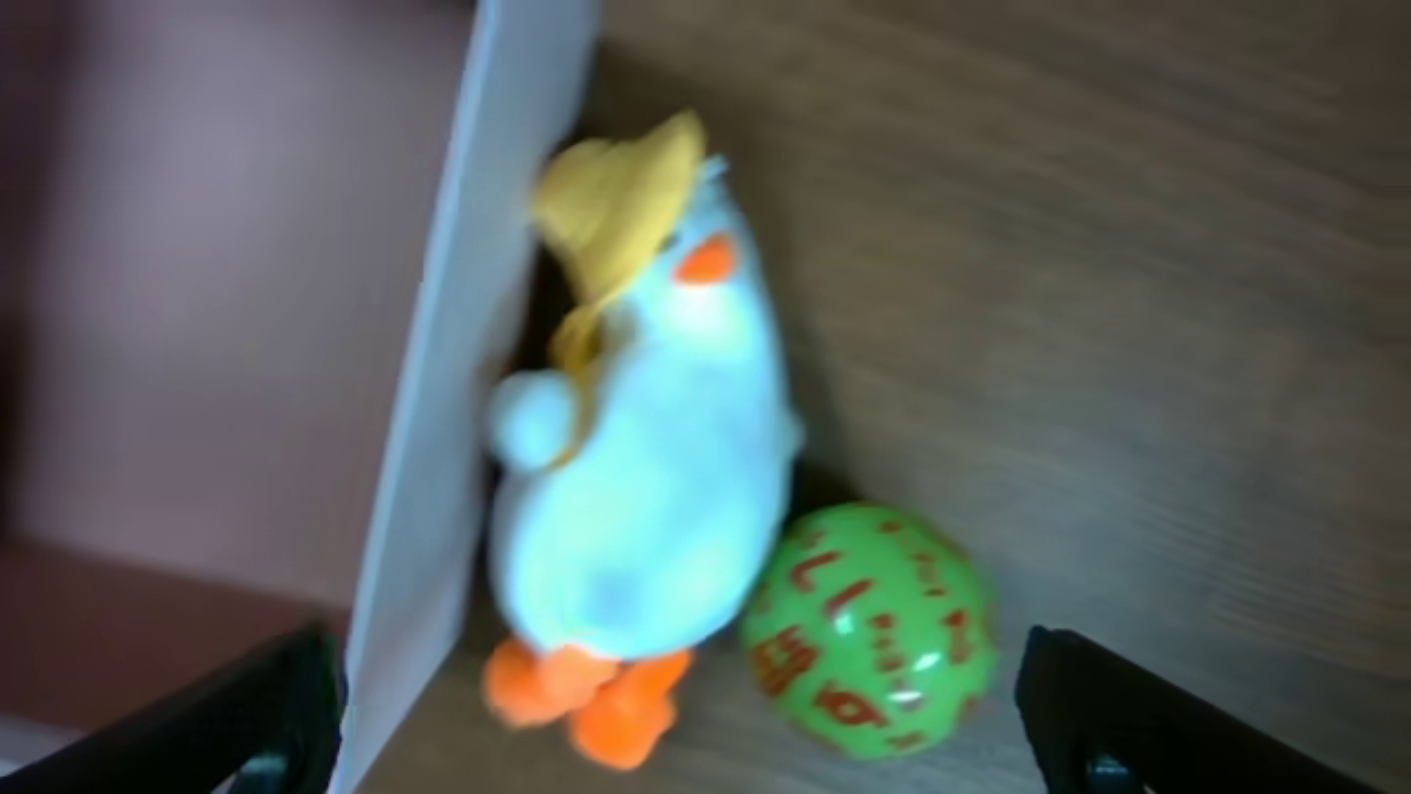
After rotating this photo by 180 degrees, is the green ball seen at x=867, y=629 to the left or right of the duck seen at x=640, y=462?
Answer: Left.
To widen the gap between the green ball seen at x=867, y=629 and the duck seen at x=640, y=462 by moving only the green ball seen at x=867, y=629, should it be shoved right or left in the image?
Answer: Right.
